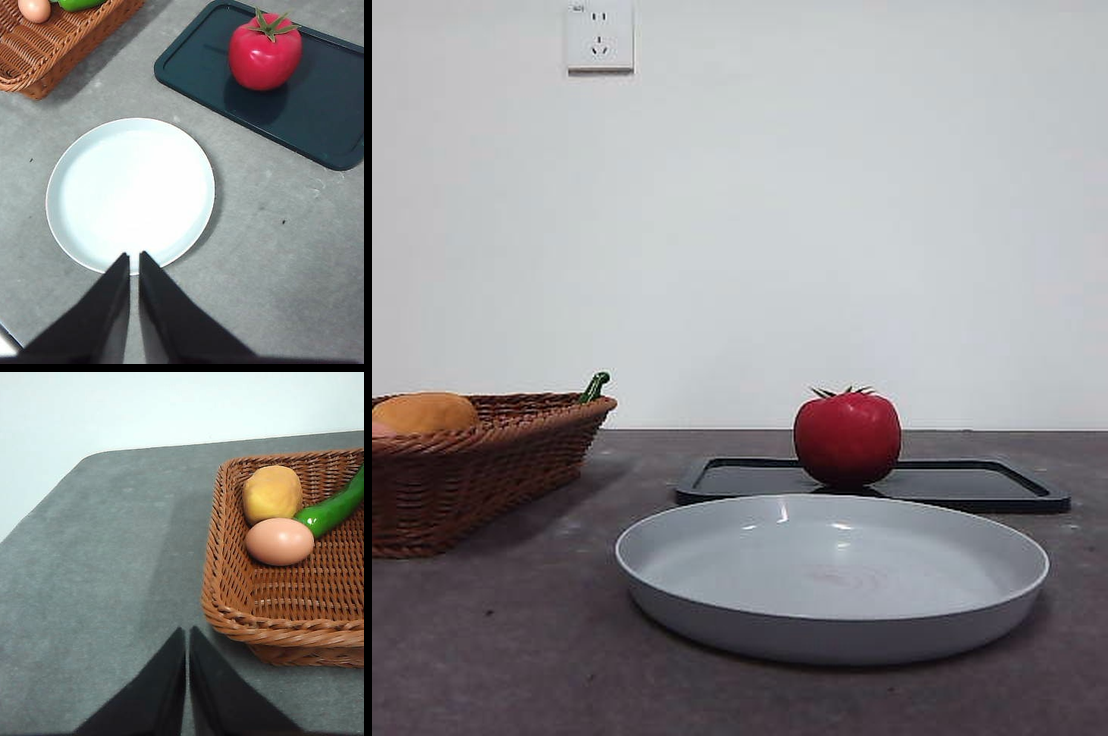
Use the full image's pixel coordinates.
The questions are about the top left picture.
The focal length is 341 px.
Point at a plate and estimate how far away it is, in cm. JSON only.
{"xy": [131, 194], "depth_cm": 38.4}
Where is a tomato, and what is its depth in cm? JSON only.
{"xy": [264, 51], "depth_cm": 35.6}
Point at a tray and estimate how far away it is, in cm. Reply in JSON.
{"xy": [308, 105], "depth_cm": 39.2}
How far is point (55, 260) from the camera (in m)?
0.372
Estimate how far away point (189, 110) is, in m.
0.424
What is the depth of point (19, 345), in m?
0.342
